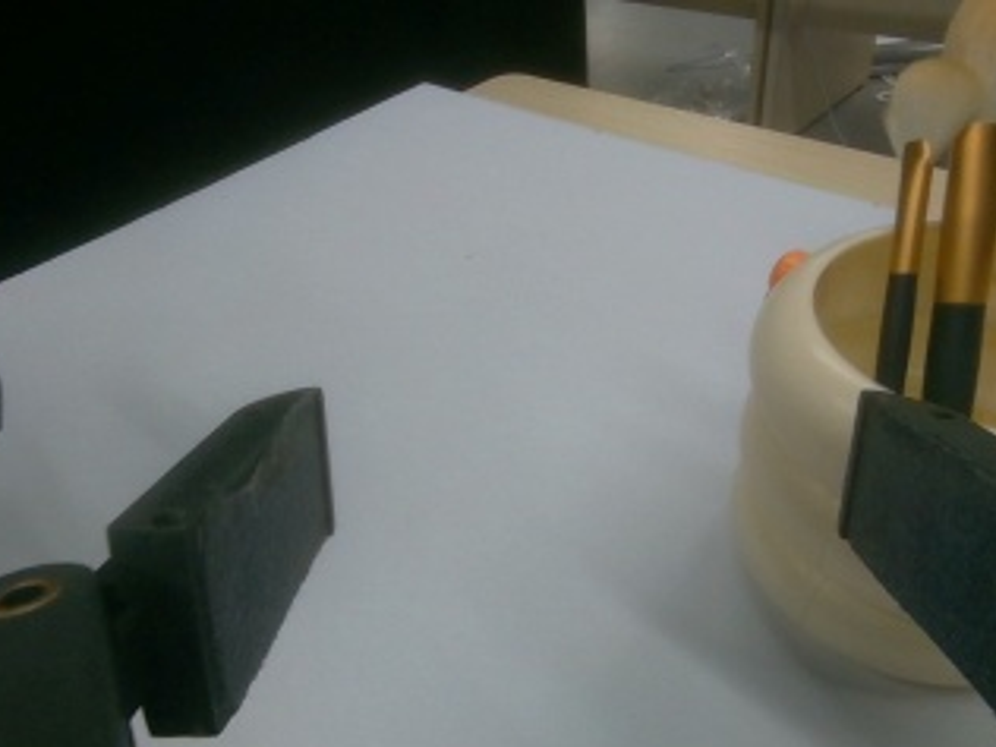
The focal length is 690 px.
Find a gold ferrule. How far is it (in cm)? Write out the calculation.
Position in the image: (972, 219)
Endpoints: (960, 300), (983, 125)
Apparent size = sqrt((983 - 960)^2 + (300 - 125)^2) = 177 px
Actual size: about 4.4 cm
Depth = focal length * actual size / apparent size = 690 * 4.4 / 177 = 17.2 cm
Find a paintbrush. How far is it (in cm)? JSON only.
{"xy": [994, 36], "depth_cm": 16.4}
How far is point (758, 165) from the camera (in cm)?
46.3
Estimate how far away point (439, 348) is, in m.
0.334
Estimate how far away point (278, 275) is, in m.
0.397
